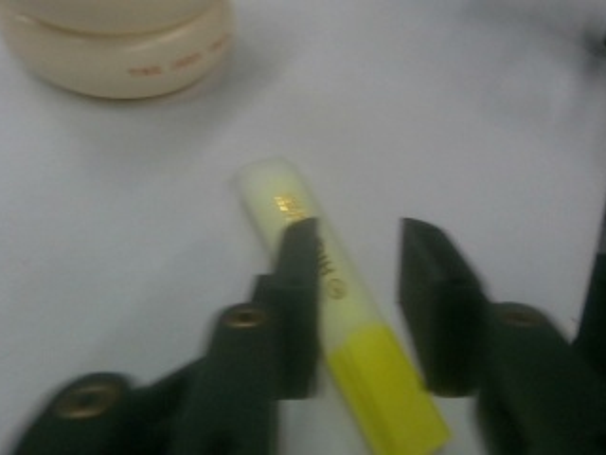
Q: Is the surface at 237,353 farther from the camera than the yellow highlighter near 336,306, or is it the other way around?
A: My answer is the yellow highlighter near 336,306.
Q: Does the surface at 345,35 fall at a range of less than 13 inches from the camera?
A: Yes
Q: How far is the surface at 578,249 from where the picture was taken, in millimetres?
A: Roughly 191 millimetres.
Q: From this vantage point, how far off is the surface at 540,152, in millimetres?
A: Depth: 225 millimetres.
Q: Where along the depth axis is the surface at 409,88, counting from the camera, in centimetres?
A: Estimated at 23.6 centimetres.
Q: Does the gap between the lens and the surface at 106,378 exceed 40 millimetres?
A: Yes
